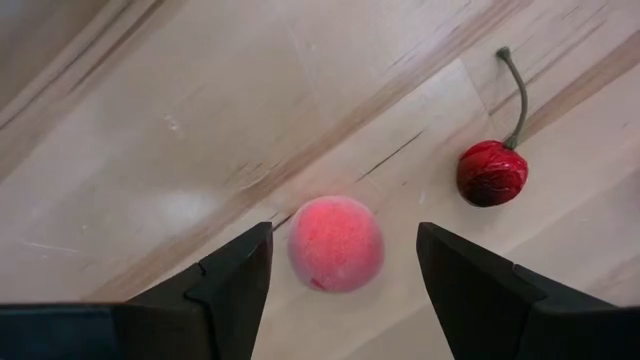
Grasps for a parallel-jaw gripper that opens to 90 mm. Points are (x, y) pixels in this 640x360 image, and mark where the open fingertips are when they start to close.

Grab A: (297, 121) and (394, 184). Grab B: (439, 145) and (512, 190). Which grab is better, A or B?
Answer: B

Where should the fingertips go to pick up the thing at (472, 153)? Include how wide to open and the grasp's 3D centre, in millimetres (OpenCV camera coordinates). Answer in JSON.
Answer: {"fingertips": [[430, 132], [521, 198]], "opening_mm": 51, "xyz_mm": [59, -6, 121]}

